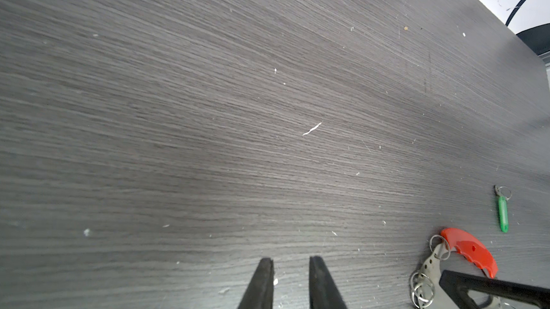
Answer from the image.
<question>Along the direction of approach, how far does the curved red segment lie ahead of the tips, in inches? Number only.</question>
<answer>4.7</answer>
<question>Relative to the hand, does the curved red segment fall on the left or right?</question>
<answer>right</answer>
